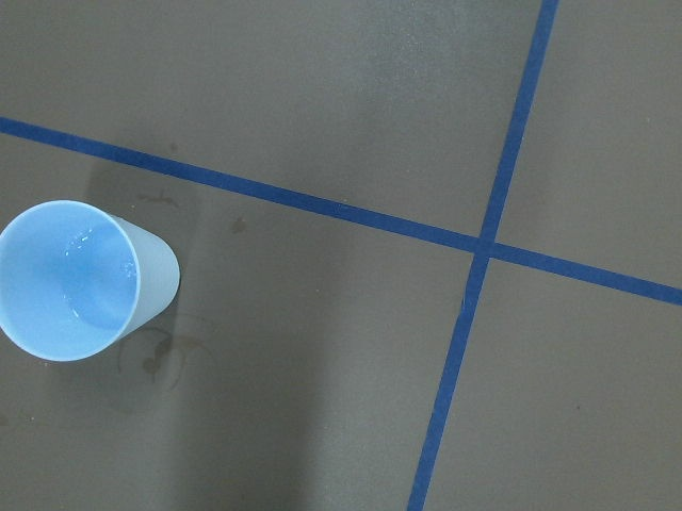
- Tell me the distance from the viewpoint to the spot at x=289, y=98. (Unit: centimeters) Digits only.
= 31.1
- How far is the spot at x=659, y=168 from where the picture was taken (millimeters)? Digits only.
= 304
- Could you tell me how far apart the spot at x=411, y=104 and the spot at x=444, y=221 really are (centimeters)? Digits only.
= 7.6
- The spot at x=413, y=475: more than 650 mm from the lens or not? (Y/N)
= N
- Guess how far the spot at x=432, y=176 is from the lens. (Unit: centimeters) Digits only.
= 30.9
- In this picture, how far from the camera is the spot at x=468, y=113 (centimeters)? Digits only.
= 30.7
